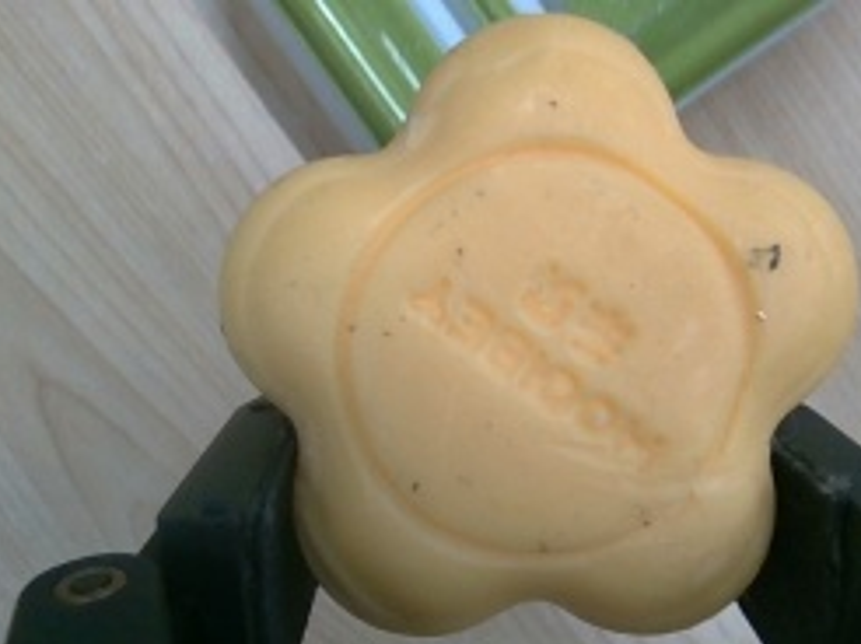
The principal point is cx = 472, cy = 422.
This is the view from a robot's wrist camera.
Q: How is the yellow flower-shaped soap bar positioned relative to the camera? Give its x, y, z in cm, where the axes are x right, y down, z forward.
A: (0.6, -1.1, 6.8)
